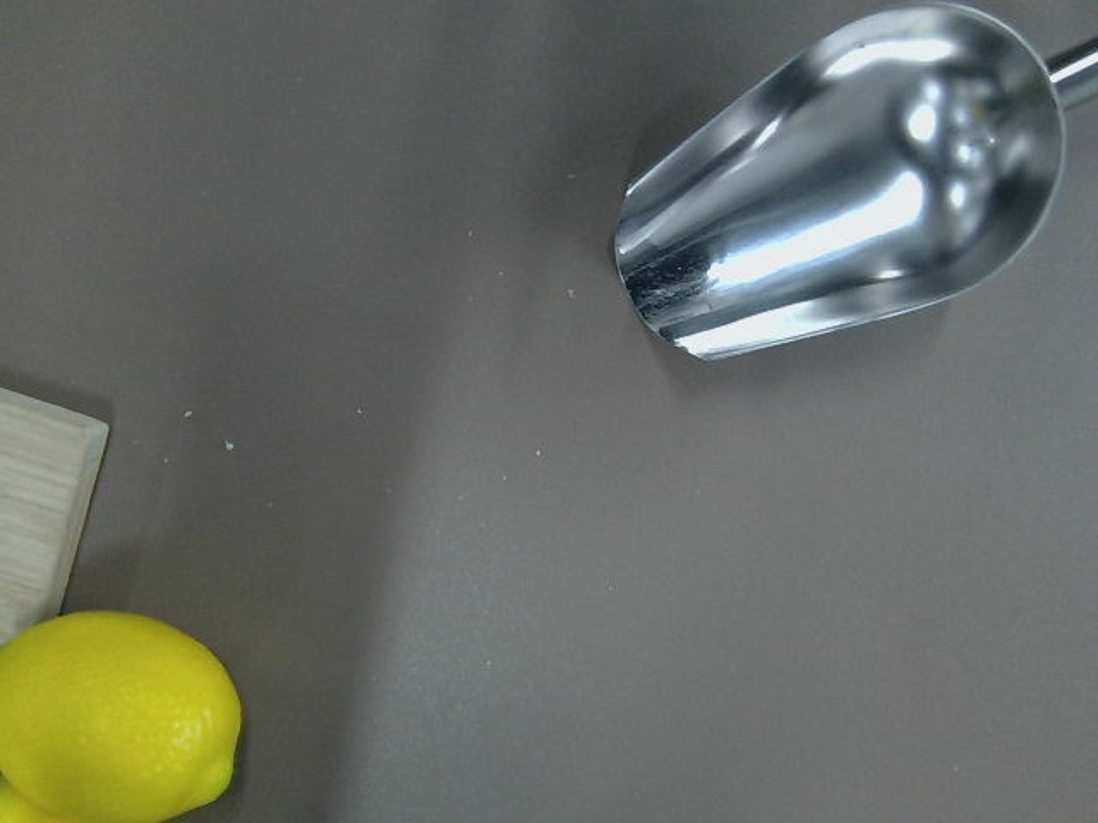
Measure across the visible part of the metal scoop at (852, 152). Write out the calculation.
Actual size: about 9.6 cm
Opposite edges: (794, 60), (945, 297)
Size in the image = sqrt((945 - 794)^2 + (297 - 60)^2) = 281 px
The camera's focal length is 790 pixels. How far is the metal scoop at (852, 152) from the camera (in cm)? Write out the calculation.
Depth = focal length * actual size / size in the image = 790 * 9.6 / 281 = 27.0 cm
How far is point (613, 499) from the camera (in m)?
0.310
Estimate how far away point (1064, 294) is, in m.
0.305
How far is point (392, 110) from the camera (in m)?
0.293
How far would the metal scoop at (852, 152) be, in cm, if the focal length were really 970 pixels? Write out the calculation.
Depth = focal length * actual size / size in the image = 970 * 9.6 / 281 = 33.1 cm
